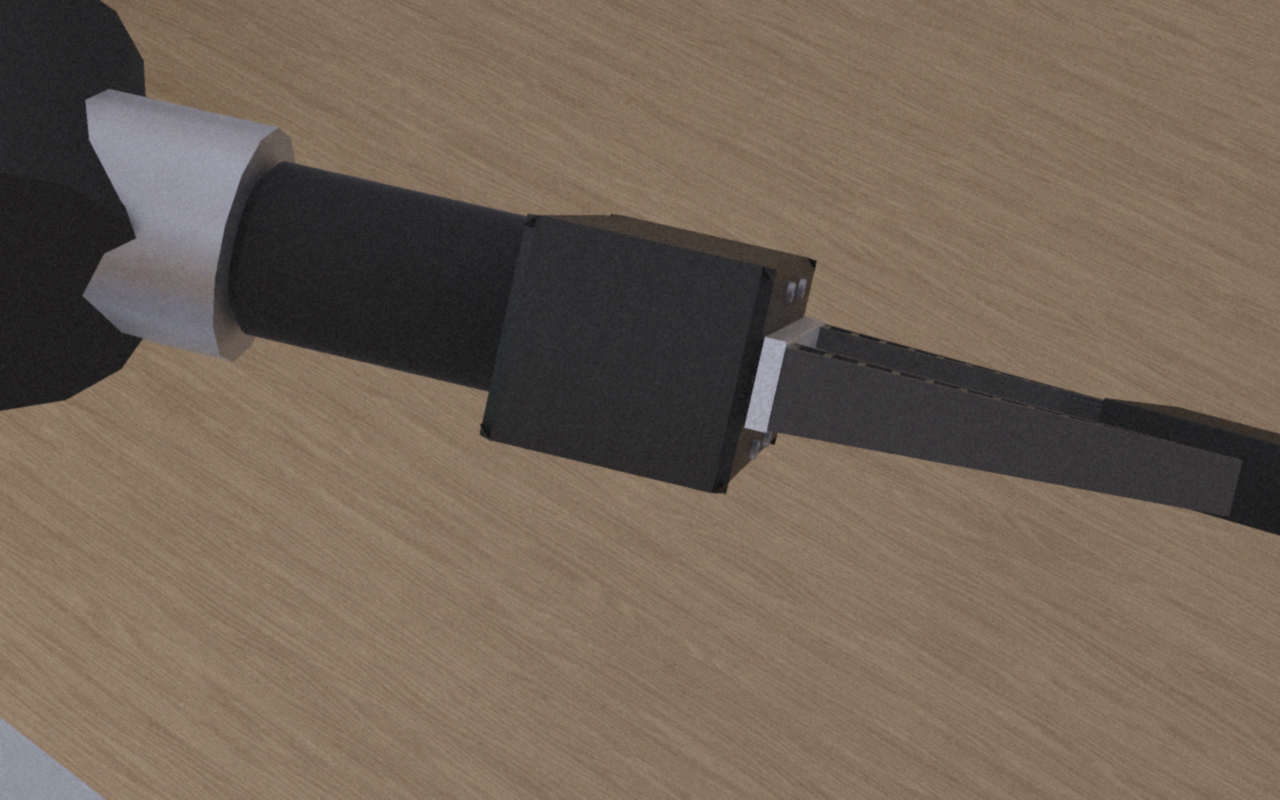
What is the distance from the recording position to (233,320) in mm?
643

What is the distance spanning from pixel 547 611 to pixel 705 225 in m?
0.461

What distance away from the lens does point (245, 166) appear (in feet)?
2.045

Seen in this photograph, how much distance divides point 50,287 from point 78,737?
53.89 inches

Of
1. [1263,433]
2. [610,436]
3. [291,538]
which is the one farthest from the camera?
[291,538]

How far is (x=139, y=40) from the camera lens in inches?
99.87

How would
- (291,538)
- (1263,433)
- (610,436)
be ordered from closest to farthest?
(610,436)
(1263,433)
(291,538)

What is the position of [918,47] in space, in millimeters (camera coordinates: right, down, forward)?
(267, -338, 2466)

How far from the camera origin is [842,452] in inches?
82.73

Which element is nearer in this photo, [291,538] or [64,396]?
[64,396]

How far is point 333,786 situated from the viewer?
6.212 feet

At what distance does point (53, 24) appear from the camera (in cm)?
64.8

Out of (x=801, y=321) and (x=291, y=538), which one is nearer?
(x=801, y=321)

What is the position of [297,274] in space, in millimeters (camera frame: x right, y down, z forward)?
(-83, -30, 623)

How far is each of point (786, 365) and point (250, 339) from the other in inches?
6.44

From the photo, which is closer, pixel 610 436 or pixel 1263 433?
pixel 610 436

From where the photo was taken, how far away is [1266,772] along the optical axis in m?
1.859

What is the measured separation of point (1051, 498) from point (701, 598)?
0.971 feet

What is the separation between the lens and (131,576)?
80.58 inches

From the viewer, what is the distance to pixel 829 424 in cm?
56.8

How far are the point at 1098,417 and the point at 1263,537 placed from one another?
1.408 metres

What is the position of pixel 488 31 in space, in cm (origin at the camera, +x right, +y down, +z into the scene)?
(-14.8, -36.1, 251.8)

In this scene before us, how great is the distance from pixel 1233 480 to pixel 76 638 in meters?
1.551
